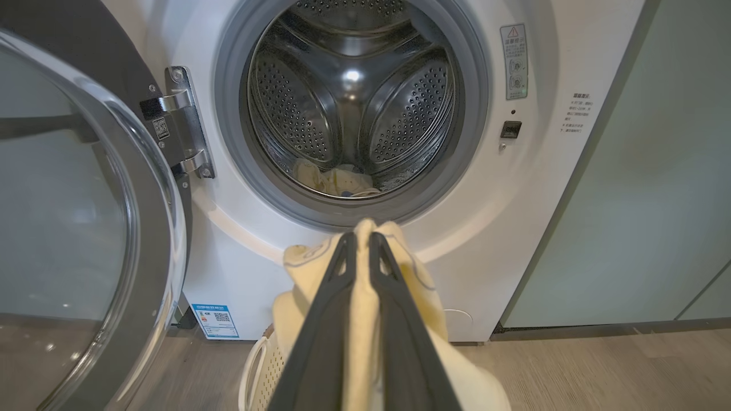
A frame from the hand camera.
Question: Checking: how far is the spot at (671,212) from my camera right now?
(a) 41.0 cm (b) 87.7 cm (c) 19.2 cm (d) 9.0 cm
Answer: a

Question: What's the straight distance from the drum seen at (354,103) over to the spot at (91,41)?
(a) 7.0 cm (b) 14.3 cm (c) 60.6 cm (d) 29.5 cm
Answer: d

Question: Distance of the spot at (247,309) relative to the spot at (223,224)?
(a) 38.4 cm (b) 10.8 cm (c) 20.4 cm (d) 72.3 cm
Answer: c

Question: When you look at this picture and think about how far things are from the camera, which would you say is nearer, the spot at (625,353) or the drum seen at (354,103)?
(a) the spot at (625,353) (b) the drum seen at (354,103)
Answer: b

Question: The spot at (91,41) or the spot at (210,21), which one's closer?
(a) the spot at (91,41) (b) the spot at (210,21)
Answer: a

